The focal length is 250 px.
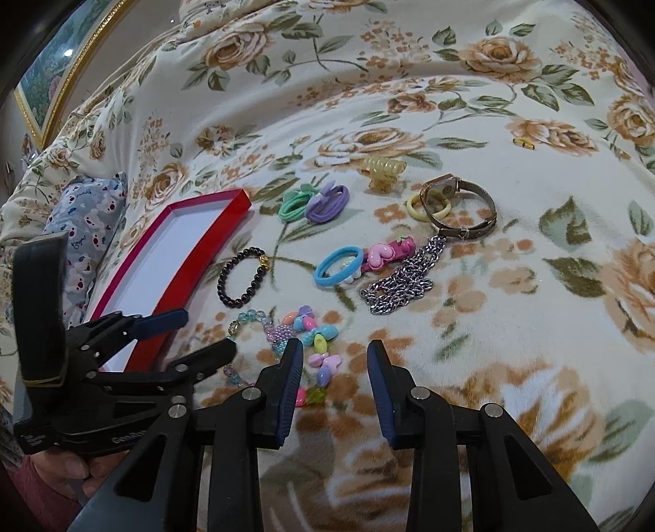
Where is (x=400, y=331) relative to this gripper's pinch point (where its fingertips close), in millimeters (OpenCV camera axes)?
(39, -6, 15)

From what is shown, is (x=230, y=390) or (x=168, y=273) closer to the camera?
(x=230, y=390)

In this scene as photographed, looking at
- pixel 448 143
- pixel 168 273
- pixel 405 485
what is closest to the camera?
pixel 405 485

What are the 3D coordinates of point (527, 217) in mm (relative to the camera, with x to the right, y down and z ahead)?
(158, -51, 154)

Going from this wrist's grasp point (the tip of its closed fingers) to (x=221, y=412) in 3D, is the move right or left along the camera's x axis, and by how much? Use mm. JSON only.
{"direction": "left", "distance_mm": 36}

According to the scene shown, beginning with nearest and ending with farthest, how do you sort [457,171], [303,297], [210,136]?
[303,297] < [457,171] < [210,136]

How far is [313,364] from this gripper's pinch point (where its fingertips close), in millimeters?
26

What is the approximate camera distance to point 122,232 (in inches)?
22.24

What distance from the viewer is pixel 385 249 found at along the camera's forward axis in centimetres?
18.1

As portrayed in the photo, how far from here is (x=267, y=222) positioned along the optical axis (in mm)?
283

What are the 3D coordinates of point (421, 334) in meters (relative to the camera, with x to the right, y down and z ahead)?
(0.052, 0.031, 0.137)

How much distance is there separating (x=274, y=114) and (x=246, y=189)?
0.826ft

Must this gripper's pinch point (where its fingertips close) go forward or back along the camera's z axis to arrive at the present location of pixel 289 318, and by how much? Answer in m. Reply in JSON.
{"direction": "forward", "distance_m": 0.046}

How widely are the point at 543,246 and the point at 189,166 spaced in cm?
69.5

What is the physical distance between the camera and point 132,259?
0.33 m

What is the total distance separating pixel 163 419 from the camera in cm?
5.7

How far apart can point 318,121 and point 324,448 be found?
1.586ft

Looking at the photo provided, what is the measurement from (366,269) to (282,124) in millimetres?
443

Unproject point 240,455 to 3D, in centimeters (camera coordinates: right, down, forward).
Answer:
(-2.4, 4.5, 5.1)

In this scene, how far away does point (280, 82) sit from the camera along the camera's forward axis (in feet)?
1.35

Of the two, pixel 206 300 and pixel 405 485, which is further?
pixel 206 300

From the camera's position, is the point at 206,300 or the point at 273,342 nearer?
the point at 273,342

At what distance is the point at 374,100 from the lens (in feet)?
1.23

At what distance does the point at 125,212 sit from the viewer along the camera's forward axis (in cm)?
58.6

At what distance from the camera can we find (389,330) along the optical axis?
0.15 m

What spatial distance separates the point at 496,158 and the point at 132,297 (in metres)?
0.51

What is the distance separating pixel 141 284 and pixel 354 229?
0.33 metres
